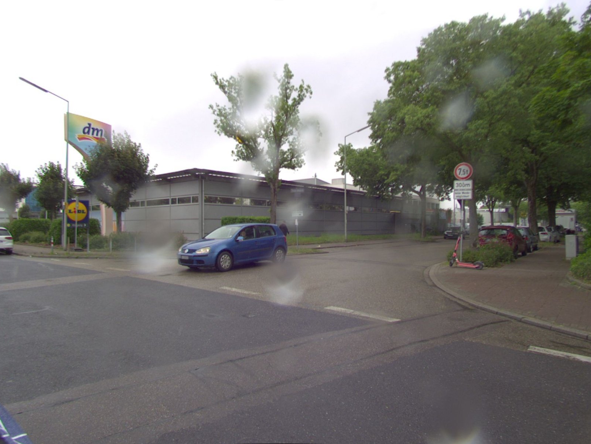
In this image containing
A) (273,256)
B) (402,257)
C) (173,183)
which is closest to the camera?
(273,256)

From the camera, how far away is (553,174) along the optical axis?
109 feet

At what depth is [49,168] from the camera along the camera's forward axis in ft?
95.3

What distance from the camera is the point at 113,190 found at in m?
21.6

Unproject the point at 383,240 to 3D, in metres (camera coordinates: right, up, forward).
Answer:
(8.13, -1.64, 34.29)

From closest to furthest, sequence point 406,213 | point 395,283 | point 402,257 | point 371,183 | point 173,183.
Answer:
point 395,283, point 402,257, point 173,183, point 371,183, point 406,213

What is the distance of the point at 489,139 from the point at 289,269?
24.2 feet

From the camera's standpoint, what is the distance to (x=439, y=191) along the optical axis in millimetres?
38641

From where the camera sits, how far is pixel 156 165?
22248 millimetres

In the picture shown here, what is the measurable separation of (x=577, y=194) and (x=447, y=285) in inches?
1441

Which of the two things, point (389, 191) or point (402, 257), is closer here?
point (402, 257)

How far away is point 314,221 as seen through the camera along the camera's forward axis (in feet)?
118

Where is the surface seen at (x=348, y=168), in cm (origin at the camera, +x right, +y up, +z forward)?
(442, 431, 3081)

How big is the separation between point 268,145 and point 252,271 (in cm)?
1083

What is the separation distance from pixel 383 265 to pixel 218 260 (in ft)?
19.0

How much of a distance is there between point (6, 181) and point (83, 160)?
22.6 m

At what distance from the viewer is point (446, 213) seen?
50985mm

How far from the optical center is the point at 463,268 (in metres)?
12.3

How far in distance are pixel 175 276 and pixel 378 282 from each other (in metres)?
5.46

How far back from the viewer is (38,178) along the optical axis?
2862cm

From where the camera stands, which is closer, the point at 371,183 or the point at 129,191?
the point at 129,191

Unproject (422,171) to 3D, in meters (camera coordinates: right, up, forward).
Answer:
(10.11, 3.92, 29.86)
